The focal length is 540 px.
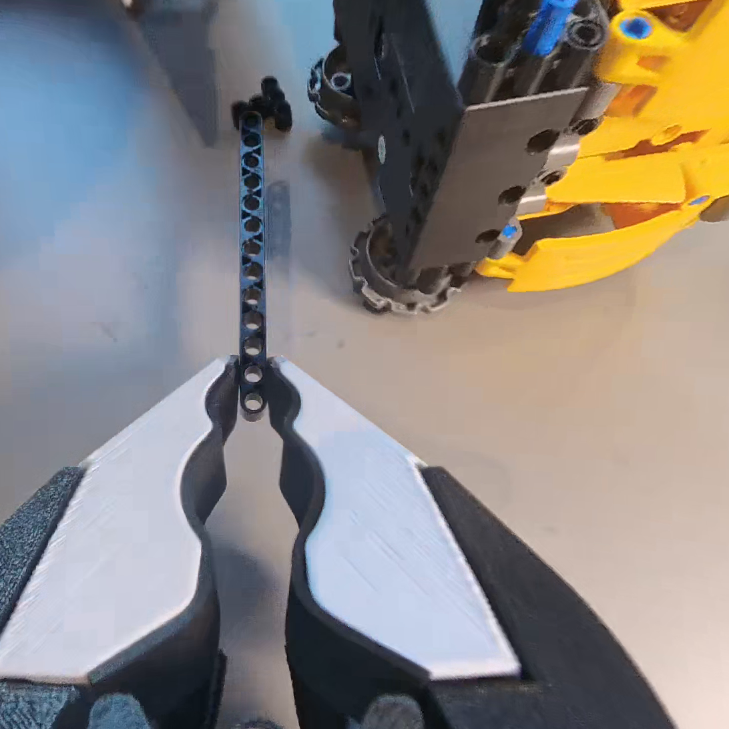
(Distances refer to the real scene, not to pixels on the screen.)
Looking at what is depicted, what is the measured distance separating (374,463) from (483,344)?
107 millimetres

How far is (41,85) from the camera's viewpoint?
24.2cm

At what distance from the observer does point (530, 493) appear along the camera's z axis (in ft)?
0.569

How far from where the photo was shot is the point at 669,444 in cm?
18.3

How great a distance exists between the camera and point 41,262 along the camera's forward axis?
0.658 feet

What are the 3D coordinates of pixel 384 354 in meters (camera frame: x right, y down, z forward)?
(0.005, -0.002, 0.191)

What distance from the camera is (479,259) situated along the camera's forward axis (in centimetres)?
16.5

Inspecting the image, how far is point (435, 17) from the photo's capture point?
0.118 metres

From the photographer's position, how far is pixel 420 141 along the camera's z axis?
13.3 cm

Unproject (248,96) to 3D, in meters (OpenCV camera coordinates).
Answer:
(-0.054, -0.116, 0.243)

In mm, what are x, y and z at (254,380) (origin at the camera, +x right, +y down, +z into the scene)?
(-32, 5, 146)

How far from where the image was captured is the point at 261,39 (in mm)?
258

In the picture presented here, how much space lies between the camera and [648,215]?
18.3 cm
